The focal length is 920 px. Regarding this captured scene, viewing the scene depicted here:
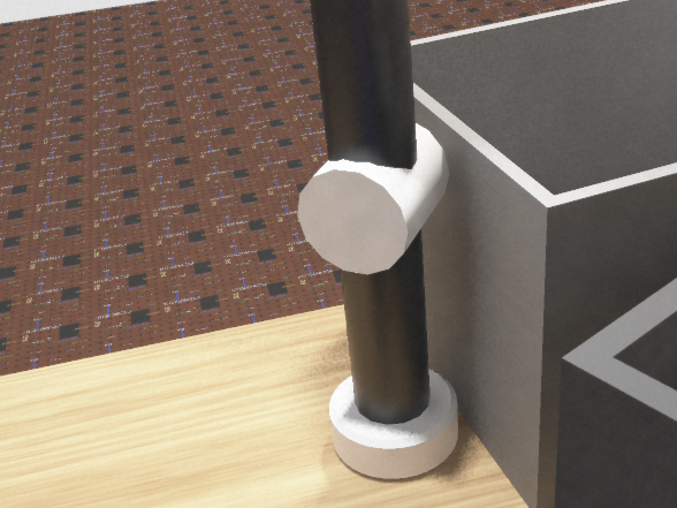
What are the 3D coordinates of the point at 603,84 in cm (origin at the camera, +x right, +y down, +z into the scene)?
(21.3, -13.6, 73.3)

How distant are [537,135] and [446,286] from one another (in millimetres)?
191

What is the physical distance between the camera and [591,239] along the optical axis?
46.6cm

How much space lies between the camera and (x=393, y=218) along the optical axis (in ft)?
1.622

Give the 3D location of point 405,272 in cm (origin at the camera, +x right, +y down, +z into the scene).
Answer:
(4.0, 1.1, 53.9)

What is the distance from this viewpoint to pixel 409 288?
54.6 centimetres

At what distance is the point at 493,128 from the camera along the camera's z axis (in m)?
0.717

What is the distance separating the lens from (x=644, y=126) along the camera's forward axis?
0.767 metres

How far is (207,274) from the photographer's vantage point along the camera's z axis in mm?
2530

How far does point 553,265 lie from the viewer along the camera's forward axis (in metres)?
0.465

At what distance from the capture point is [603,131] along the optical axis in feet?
2.480

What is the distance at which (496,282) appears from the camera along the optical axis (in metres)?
0.528

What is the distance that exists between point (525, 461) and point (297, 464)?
158 millimetres

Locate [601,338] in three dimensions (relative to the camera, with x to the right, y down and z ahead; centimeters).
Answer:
(10.3, 3.3, 35.6)
